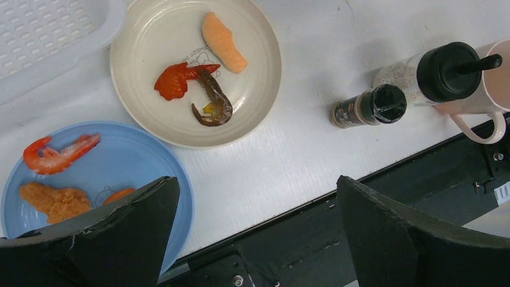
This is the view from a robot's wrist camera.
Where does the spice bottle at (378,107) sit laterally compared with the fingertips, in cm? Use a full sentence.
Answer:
Taken left-right from the claw, the spice bottle at (378,107) is located 12.0 centimeters to the right.
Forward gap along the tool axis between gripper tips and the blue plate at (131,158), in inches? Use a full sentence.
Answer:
Moving straight along its axis, the tool tip reaches the level of the blue plate at (131,158) after 4.7 inches.
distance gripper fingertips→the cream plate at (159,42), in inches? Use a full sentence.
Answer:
Measured at the fingertips, my distance to the cream plate at (159,42) is 10.3 inches.
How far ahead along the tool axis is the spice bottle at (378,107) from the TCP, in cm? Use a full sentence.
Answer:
Along the tool axis, the spice bottle at (378,107) sits beyond the tool tip by 12.8 centimeters.
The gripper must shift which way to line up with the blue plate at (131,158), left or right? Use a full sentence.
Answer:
To center on the blue plate at (131,158), the arm must translate left.
